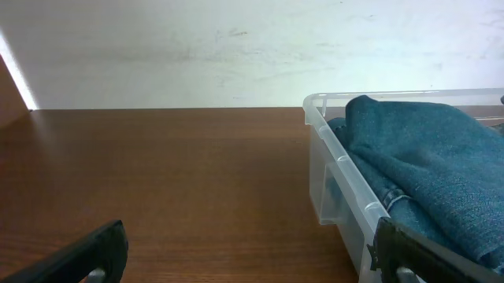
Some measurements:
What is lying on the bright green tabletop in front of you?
The tabletop isn't green but brown, and a container with dark blue-green fabric in it is on the right.
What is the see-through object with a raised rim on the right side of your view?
It is a clear plastic bin.
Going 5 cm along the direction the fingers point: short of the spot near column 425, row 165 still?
Yes.
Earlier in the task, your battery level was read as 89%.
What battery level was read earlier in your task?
89%
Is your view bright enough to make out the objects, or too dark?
Bright enough to make them out.
